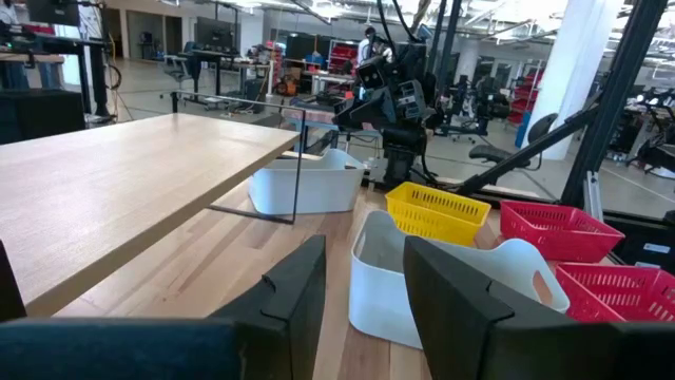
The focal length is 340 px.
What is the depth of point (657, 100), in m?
3.201
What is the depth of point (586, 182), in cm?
68.3
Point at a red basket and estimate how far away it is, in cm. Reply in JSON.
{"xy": [571, 238], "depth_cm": 52.7}
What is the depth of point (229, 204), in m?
0.584
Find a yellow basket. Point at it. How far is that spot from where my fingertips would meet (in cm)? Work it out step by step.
Where the fingertips would meet: pixel (371, 252), depth ≈ 11.0 cm
Yellow basket: pixel (435, 214), depth ≈ 52.5 cm
Forward = object depth − fingertip depth = 52.5 − 11.0 = 41.5 cm
Right of the fingertips ≈ 13.6 cm
Down from the fingertips ≈ 1.4 cm
Distance = √(forward² + right² + down²) = √(41.5² + 13.6² + 1.4²) = 43.7 cm
